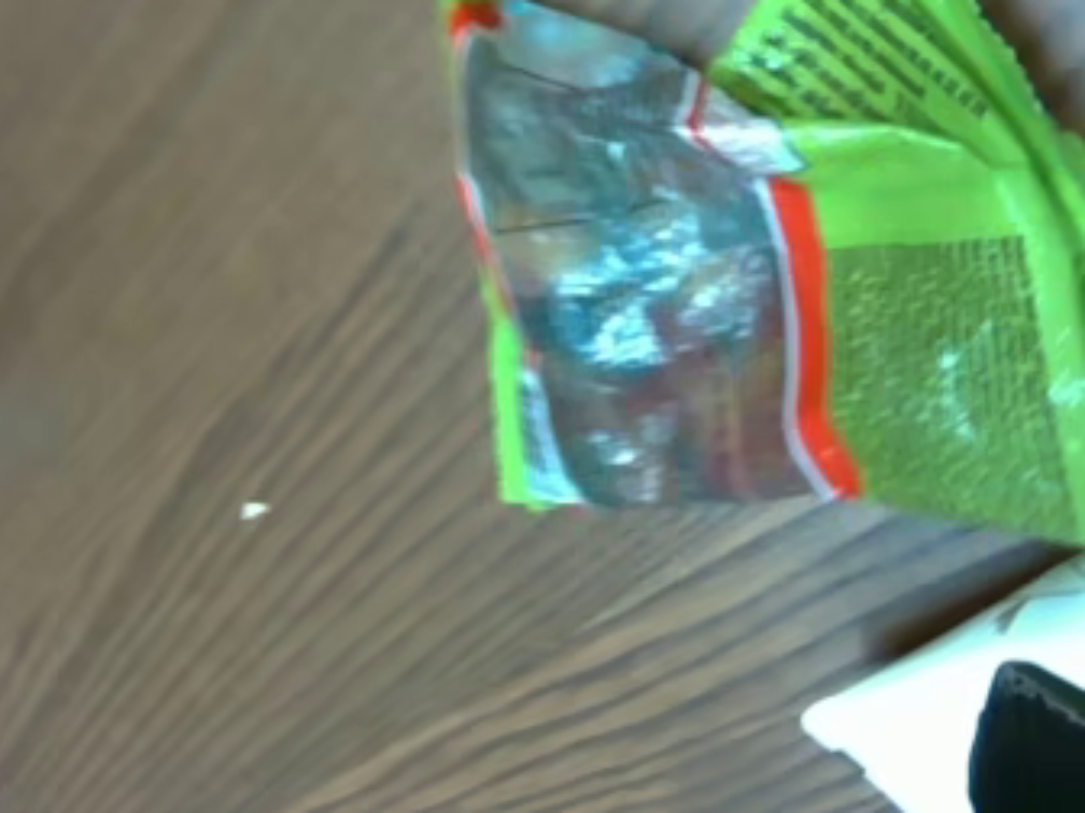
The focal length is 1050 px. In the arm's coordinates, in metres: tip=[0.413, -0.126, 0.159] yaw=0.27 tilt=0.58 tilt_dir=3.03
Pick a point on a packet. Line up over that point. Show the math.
Packet: at (818, 259)
Going straight down, the gripper lands at: (831, 373)
Error right in the picture ≈ -0.005 m
Error up in the picture ≈ 0.023 m
Picture right, in the arm's axes = (cos(yaw), sin(yaw)) = (cos(0.27), sin(0.27)) = (0.964, 0.267)
Picture up, in the arm's axes = (-sin(yaw), cos(yaw)) = (-0.267, 0.964)
Move = error right · picture right + error up · picture up = -0.005 · (0.964, 0.267) + 0.023 · (-0.267, 0.964) = (-0.011, 0.021) m
Goal = tip + move = (0.413, -0.126) + (-0.011, 0.021) = (0.402, -0.105) m
Distance to move = √((-0.011)² + 0.021²) = 0.024 m
Lined up before the move (within 0.02 m)? 0.024 ≥ 0.02, so no
